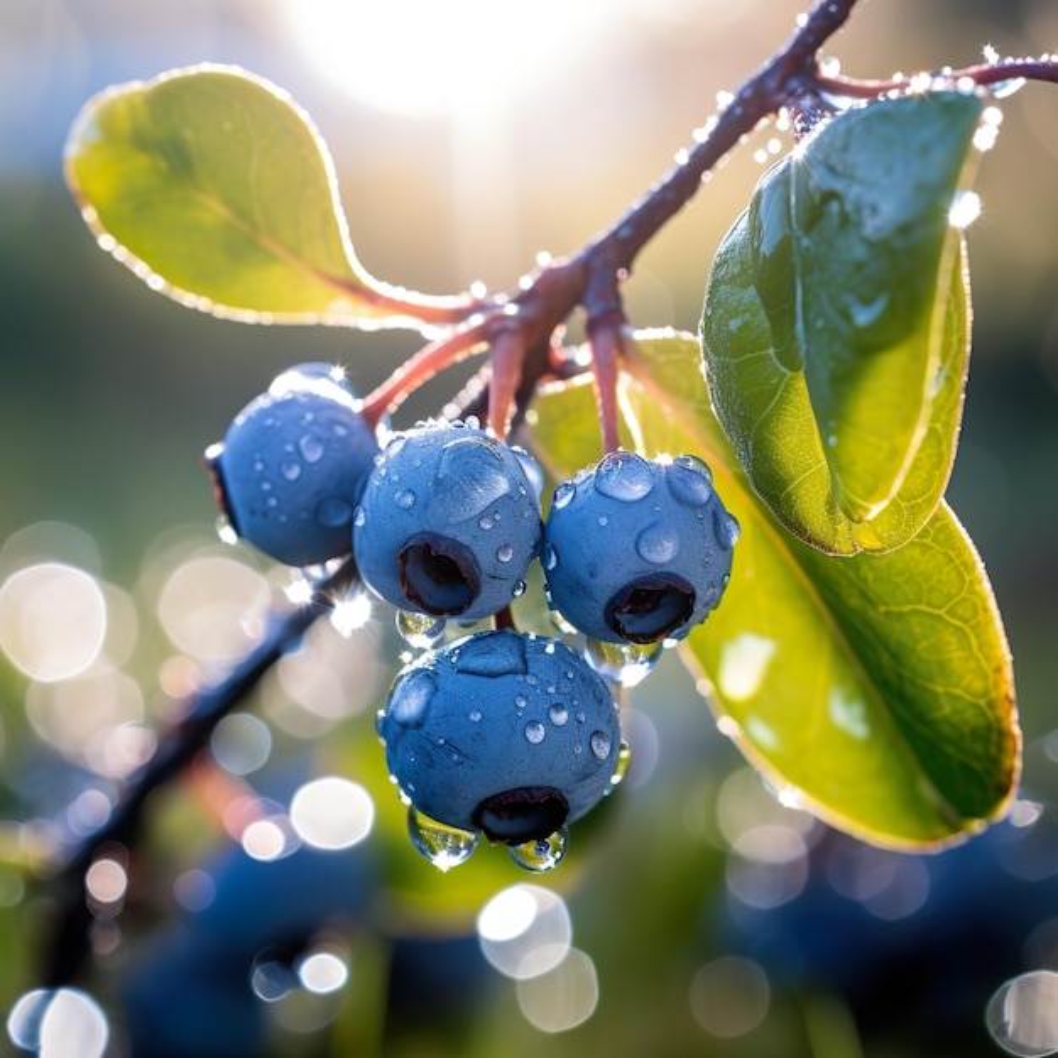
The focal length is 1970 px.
From the viewpoint of this photo, the blueberry calyx crown @ (523,815) is 11.1 centimeters away.
The real width of the blue berry cluster is roughly 2.9 centimeters.
The width of the ripe blueberry @ (502,736) is 1.3 centimeters.
